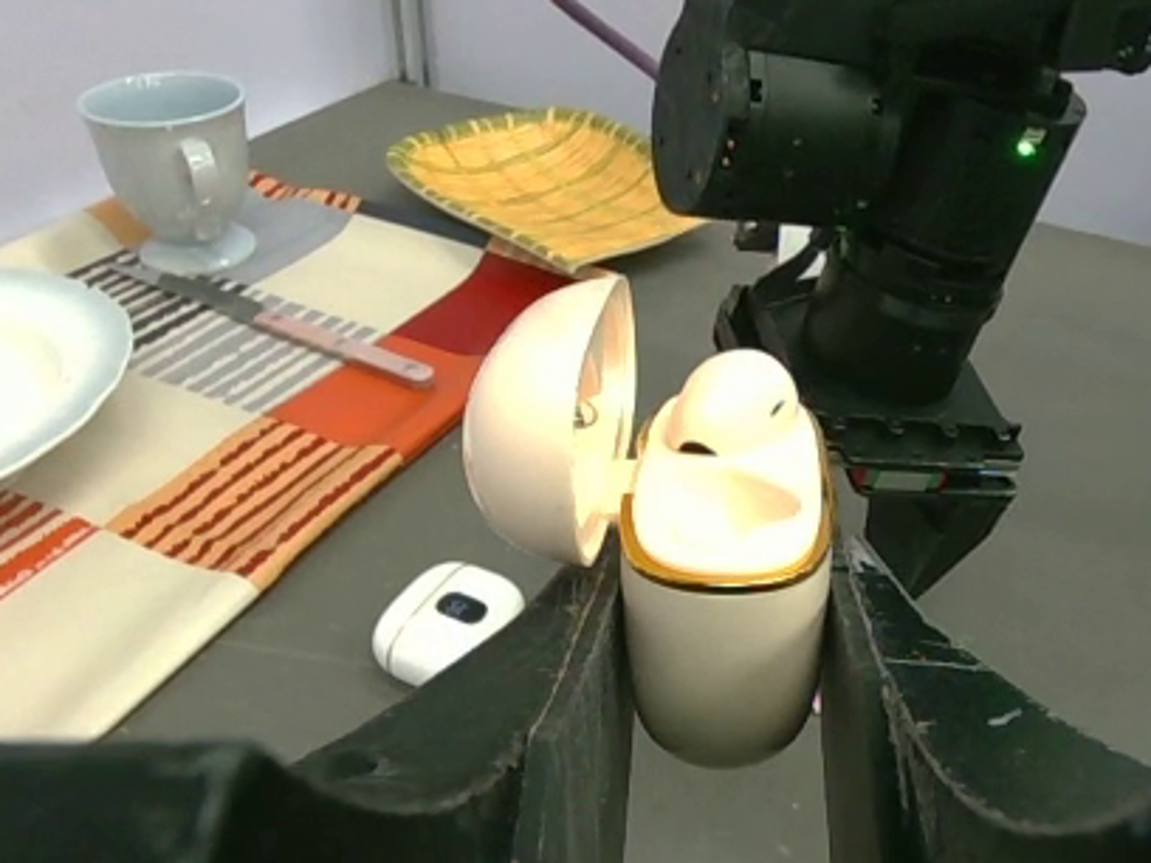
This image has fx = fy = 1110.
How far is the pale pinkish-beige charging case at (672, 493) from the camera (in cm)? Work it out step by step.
Real size ≈ 5.1 cm
Endpoints: (530, 306), (817, 683)
Size in the image = √((817 - 530)² + (683 - 306)²) = 474 px
Depth = focal length × real size / size in the image = 1110 × 5.1 / 474 = 11.9 cm
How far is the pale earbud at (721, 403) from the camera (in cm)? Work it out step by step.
Real size ≈ 1.5 cm
Endpoints: (675, 403), (796, 403)
Size in the image = 796 - 675 = 121 px
Depth = focal length × real size / size in the image = 1110 × 1.5 / 121 = 13.8 cm
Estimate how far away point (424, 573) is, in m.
0.445
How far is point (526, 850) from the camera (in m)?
0.068
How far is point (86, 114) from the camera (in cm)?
57.9
